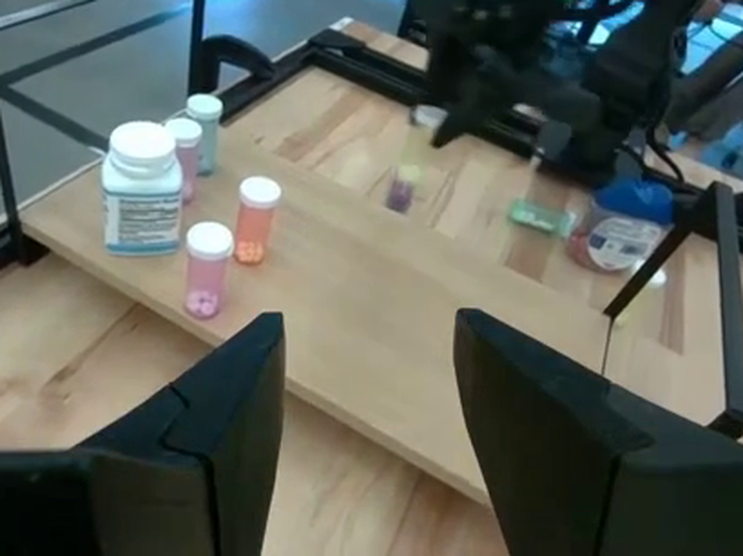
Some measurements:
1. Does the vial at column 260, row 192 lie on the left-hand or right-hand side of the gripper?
left
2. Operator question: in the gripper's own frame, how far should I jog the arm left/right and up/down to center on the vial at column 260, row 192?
0.047 meters to the left; 0.048 meters down
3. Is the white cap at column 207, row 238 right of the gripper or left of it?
left
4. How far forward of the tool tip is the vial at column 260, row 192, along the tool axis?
around 0.270 meters
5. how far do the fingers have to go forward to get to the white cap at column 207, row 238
around 0.219 meters
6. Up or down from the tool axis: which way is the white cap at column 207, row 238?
down
